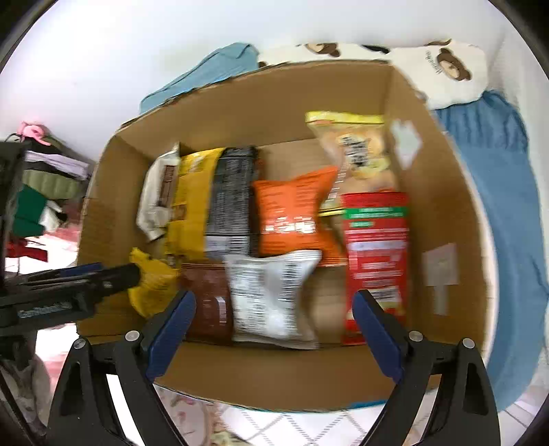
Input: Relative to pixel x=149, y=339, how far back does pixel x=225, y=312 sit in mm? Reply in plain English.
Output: In this image, pixel x=225, y=312 is behind pixel x=149, y=339 by roughly 118mm.
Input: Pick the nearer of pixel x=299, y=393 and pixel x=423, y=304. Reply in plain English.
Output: Between pixel x=299, y=393 and pixel x=423, y=304, the lens is nearest to pixel x=299, y=393.
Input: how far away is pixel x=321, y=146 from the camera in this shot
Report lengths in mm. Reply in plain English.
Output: Pixel x=321, y=146 is at a depth of 227mm.
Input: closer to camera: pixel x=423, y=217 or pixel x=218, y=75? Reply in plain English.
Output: When pixel x=423, y=217 and pixel x=218, y=75 are compared by distance to the camera, the closer is pixel x=423, y=217.
